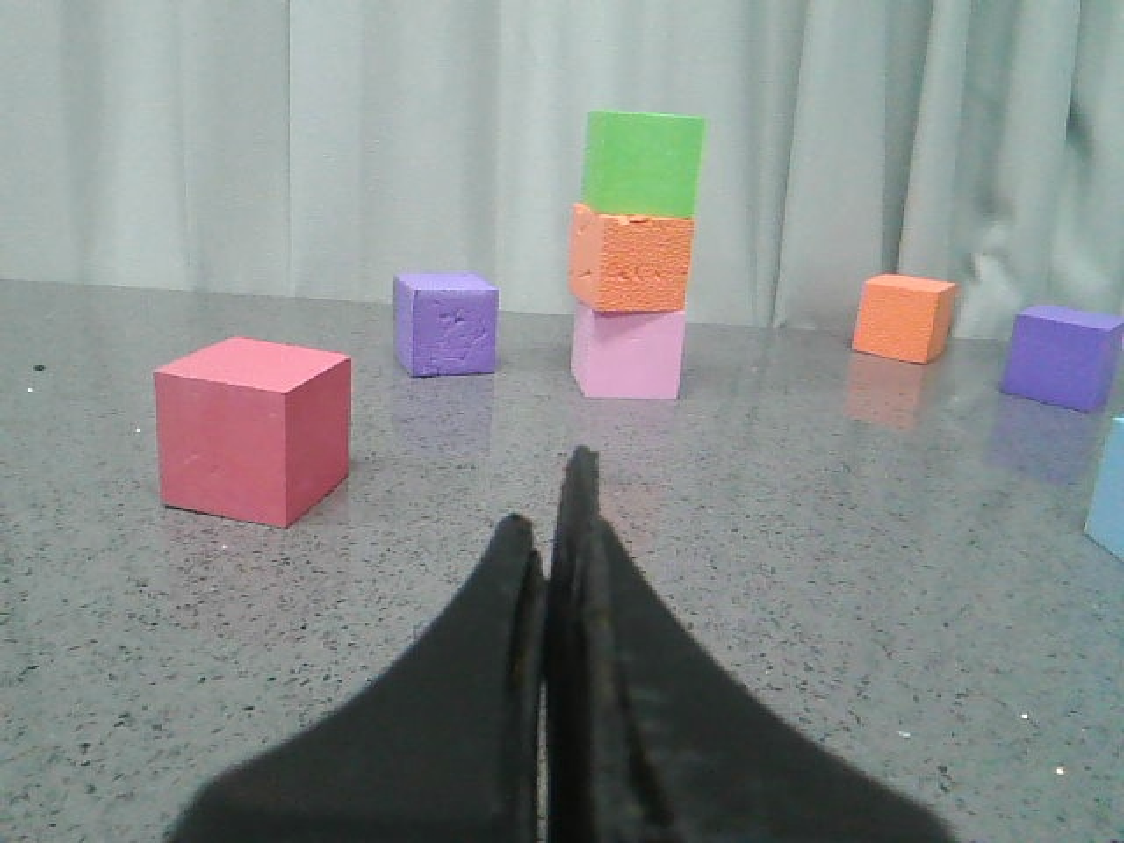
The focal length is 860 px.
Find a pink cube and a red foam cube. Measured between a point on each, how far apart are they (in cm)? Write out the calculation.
Pink cube: at (627, 352), depth ≈ 55.3 cm
Red foam cube: at (252, 431), depth ≈ 35.3 cm
Gap in the image plane ≈ 17.3 cm
Depth gap = 55.3 - 35.3 = 20.0 cm
Total distance = √(gap in the image plane² + depth gap²) = √(17.3² + 20.0²) = 26.4 cm
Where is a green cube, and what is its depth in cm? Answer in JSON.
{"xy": [645, 162], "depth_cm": 51.8}
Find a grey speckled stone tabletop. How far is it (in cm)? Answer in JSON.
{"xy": [843, 562], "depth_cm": 36.6}
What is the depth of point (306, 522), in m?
0.369
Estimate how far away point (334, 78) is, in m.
0.732
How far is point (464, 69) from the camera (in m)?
0.740
